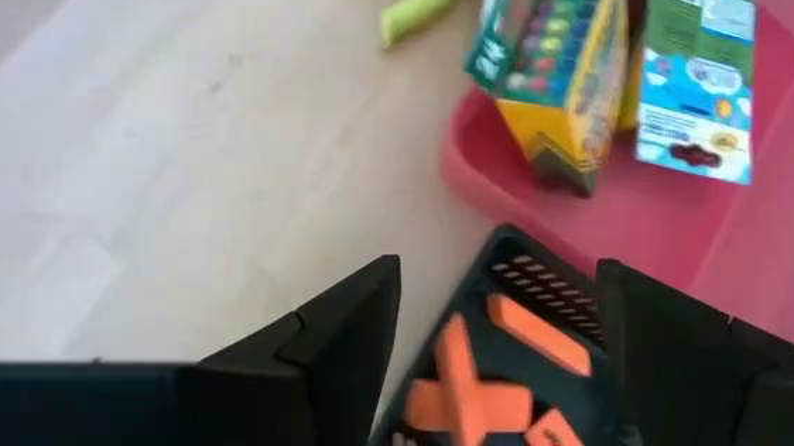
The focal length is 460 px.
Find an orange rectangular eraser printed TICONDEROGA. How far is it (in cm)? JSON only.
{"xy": [513, 318], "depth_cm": 22.6}
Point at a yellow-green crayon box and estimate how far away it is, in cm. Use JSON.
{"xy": [551, 43], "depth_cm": 16.9}
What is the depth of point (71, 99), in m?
0.204
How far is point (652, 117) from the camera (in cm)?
24.5
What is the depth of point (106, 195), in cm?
20.3
